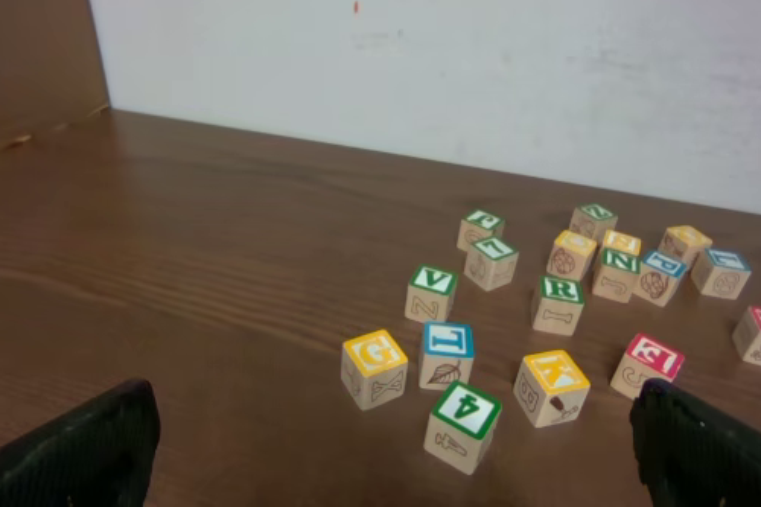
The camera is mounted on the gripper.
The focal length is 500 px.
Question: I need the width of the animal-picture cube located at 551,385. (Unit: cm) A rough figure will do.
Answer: Close to 4 cm.

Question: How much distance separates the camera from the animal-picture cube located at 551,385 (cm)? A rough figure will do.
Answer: 28 cm, roughly.

